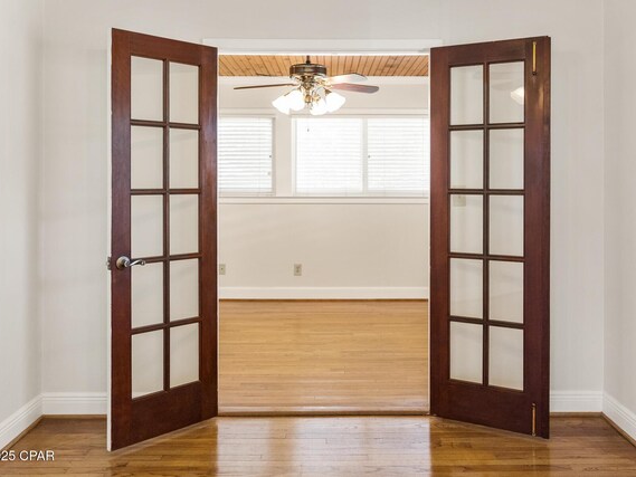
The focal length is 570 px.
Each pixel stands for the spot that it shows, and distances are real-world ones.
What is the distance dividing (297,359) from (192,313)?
1617 millimetres

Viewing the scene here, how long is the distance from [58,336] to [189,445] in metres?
1.08

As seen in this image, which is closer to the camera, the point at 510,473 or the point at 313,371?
the point at 510,473

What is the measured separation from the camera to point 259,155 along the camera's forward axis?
24.1 ft

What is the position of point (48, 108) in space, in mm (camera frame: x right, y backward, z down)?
(-1585, -3411, -764)

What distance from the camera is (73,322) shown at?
345 cm

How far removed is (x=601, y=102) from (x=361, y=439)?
2.41 m

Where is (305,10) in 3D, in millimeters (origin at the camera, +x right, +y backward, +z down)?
(-75, -3501, -1394)

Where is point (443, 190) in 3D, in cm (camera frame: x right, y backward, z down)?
(73, -333, -28)

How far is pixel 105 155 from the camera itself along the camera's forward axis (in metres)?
3.44

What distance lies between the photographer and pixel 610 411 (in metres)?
3.31

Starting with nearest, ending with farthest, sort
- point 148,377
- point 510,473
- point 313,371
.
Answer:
point 510,473 → point 148,377 → point 313,371

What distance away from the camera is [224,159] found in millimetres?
7340

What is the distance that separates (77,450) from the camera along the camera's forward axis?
3.00 metres

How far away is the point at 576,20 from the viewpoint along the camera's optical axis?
3381mm

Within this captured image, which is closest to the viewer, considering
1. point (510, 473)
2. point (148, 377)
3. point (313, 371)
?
point (510, 473)

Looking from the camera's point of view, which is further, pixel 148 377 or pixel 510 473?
pixel 148 377

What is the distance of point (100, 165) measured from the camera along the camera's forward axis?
11.2 feet

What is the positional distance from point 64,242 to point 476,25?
279cm

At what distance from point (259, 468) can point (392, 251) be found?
474cm

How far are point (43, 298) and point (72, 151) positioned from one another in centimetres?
89

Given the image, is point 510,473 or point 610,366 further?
point 610,366

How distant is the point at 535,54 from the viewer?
3.04 m
